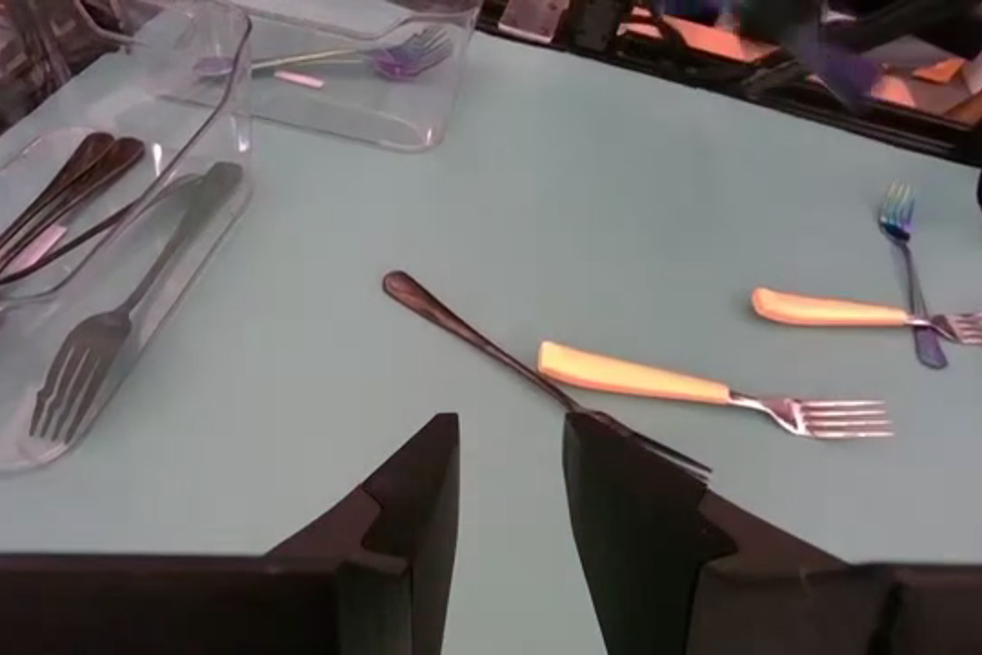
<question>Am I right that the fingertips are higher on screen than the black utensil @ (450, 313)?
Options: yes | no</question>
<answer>no</answer>
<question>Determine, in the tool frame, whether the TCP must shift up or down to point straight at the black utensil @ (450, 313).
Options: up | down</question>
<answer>down</answer>
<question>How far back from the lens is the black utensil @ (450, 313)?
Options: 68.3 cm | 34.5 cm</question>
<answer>34.5 cm</answer>
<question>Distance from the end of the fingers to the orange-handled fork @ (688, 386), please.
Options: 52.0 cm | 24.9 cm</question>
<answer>24.9 cm</answer>
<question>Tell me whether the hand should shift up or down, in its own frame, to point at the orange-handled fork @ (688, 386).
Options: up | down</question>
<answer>down</answer>
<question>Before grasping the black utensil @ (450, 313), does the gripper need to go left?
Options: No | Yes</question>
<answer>Yes</answer>
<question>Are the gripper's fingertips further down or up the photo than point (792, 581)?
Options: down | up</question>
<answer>up</answer>
